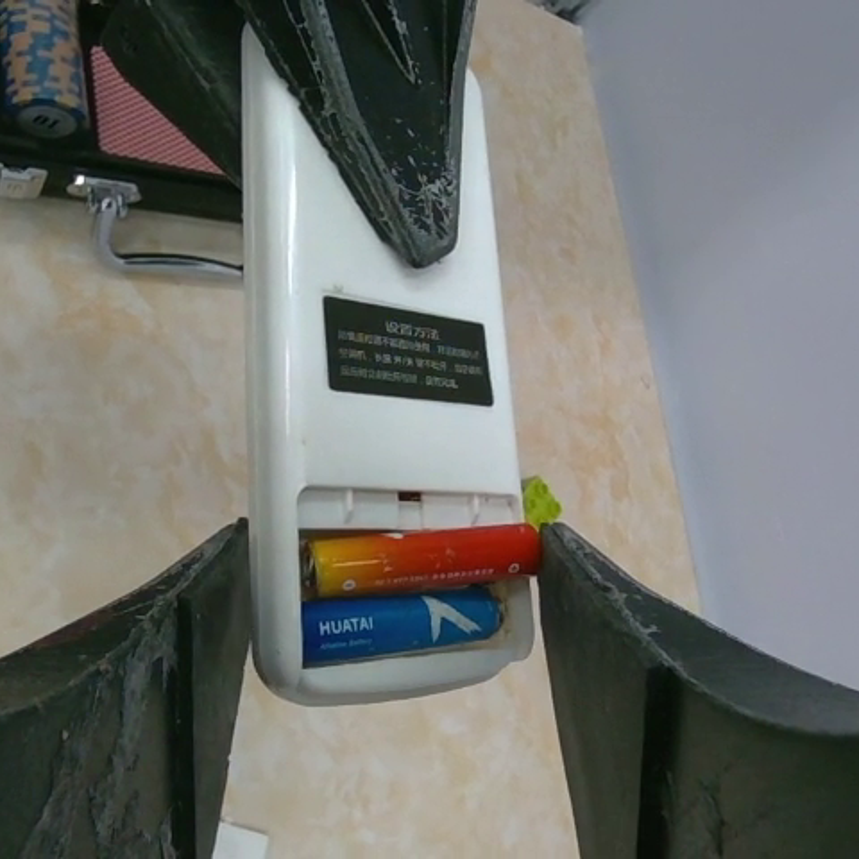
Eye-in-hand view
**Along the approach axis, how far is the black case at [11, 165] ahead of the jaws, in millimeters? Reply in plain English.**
Along the tool axis, the black case sits beyond the tool tip by 252mm.

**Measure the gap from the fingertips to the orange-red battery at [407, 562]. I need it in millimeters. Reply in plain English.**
The Euclidean distance from the gripper fingertips to the orange-red battery at [407, 562] is 19mm.

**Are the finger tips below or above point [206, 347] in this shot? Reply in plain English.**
The finger tips appear below point [206, 347] in the shot.

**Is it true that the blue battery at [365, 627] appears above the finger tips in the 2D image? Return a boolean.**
False.

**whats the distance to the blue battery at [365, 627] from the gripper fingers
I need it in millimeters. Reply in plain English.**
Measured from the fingertips, the blue battery at [365, 627] is 25mm away.

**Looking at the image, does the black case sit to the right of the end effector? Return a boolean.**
False

